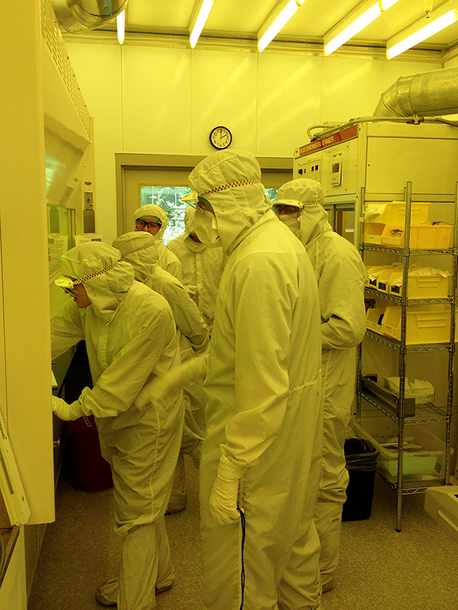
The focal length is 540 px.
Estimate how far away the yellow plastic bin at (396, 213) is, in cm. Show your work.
Edges: (363, 212), (428, 214)
True span ≈ 36.6 cm
Span in the image = √((428 − 363)² + (214 − 212)²) = 65 px
Depth = focal length × true span / span in the image = 540 × 36.6 / 65 = 304.1 cm
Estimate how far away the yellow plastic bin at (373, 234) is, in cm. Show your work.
Edges: (374, 222), (374, 244)
True span ≈ 13.1 cm
Span in the image = 244 − 222 = 22 px
Depth = focal length × true span / span in the image = 540 × 13.1 / 22 = 321.5 cm
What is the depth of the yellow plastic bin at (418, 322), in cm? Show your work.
Edges: (381, 327), (451, 324)
True span ≈ 39.1 cm
Span in the image = √((451 − 381)² + (327 − 324)²) = 70 px
Depth = focal length × true span / span in the image = 540 × 39.1 / 70 = 301.6 cm
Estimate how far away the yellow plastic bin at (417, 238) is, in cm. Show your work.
Edges: (381, 236), (451, 236)
True span ≈ 37.9 cm
Span in the image = 451 − 381 = 70 px
Depth = focal length × true span / span in the image = 540 × 37.9 / 70 = 292.4 cm
